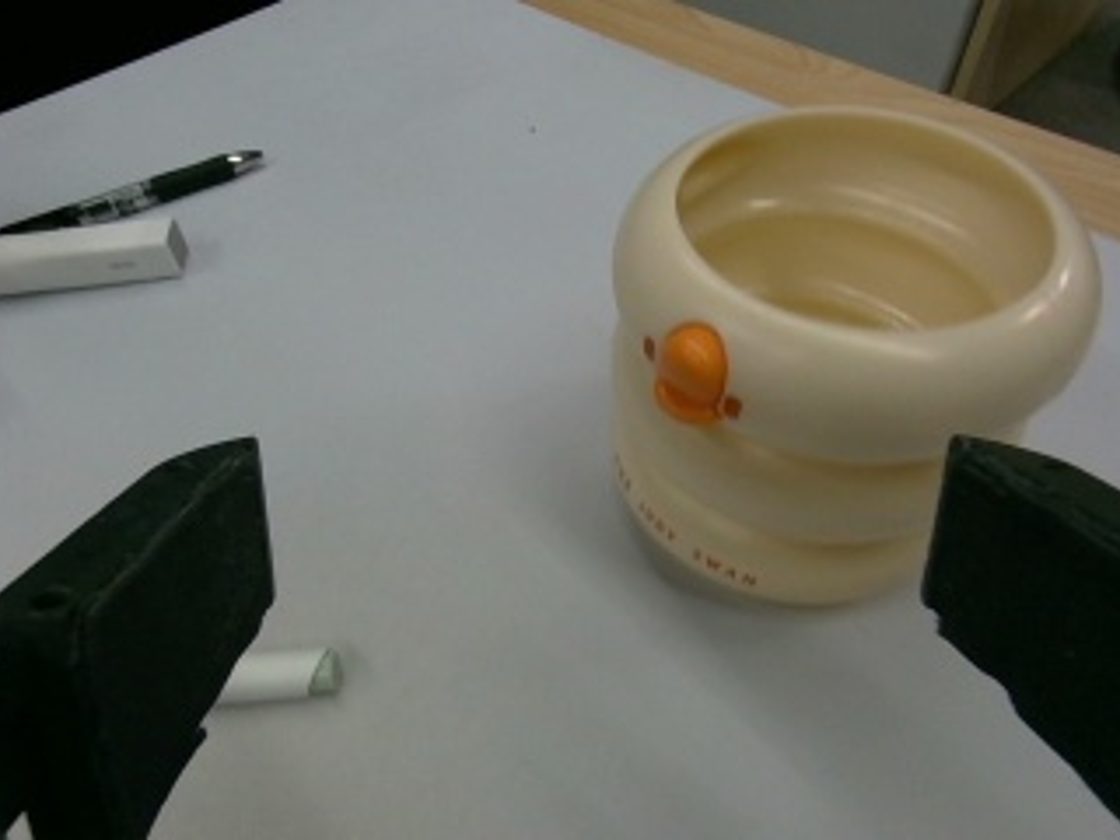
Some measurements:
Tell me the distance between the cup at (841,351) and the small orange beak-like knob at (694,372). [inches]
approx. 1.1 in
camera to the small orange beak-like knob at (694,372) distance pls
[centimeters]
approx. 15.0 cm
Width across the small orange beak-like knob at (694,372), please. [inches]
approx. 0.6 in
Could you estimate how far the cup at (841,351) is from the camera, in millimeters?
approx. 142 mm
